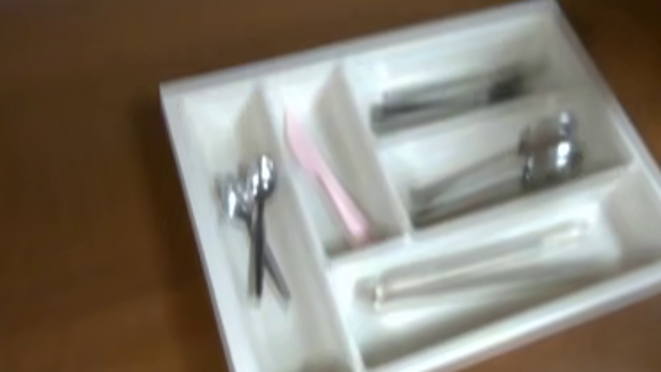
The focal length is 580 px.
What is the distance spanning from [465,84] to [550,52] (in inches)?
4.02

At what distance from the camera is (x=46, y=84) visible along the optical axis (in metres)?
0.63

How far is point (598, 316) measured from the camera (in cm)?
51.7

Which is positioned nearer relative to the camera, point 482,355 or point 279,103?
point 482,355

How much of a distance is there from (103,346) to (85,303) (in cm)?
4.3

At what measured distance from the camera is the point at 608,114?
1.855ft

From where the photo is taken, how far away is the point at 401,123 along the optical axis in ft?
2.00

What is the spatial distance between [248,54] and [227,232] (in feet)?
0.70

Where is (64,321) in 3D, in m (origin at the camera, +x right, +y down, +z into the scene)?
(-0.228, 0.118, 0.516)

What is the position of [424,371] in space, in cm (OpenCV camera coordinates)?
(7.5, 14.8, 44.7)

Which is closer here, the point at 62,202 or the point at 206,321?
the point at 206,321

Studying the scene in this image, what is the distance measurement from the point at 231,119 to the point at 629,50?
1.551 feet

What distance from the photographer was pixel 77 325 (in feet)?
1.69

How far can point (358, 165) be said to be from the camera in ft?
1.88

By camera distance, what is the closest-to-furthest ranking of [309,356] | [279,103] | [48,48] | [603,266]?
[309,356] → [603,266] → [279,103] → [48,48]

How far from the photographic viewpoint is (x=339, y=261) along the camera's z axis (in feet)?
1.61

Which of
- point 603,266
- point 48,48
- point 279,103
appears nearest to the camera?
point 603,266

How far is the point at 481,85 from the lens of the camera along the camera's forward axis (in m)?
0.63

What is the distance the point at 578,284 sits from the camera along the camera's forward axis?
1.724ft

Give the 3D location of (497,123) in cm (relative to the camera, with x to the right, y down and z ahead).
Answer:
(17.2, -6.5, 58.1)

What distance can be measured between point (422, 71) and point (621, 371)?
0.36 meters

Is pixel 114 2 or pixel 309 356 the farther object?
pixel 114 2

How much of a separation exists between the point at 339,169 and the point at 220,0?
0.26 m
